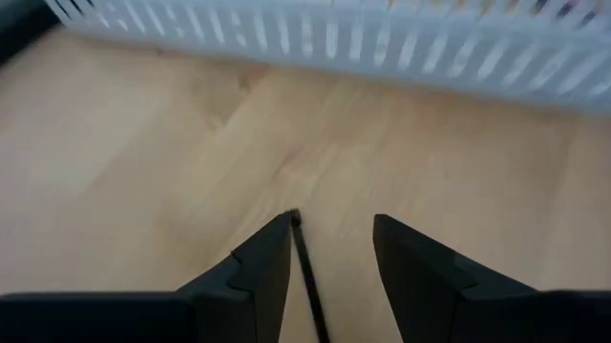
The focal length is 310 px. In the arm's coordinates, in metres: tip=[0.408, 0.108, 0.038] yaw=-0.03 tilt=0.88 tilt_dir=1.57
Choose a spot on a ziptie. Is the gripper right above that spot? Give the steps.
Ziptie: pixel (305, 262)
Where the gripper would land: (332, 257)
Offset right in the image ≈ -0.013 m
Offset up in the image ≈ -0.002 m
Image right, in the arm's axes = (cos(yaw), sin(yaw)) = (cos(-0.03), sin(-0.03)) = (1.000, -0.030)
Image up, in the arm's axes = (-sin(yaw), cos(yaw)) = (0.030, 1.000)
Move = offset right × image right + offset up × image up = -0.013 × (1.000, -0.030) + (-0.002) × (0.030, 1.000) = (-0.013, -0.002) m
Target = tip + move = (0.408, 0.108) + (-0.013, -0.002) = (0.395, 0.106) m
Length of the move = √((-0.013)² + (-0.002)²) = 0.013 m
Lined up (within 0.02 m)? 0.013 < 0.02, so yes
